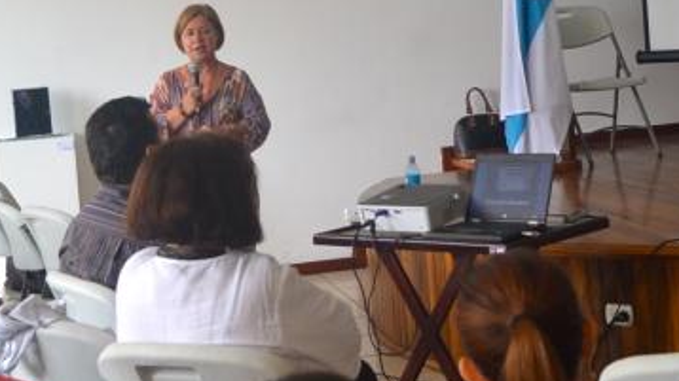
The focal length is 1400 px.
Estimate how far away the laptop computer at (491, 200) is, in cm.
421.9
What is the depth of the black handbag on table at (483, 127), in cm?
710.2
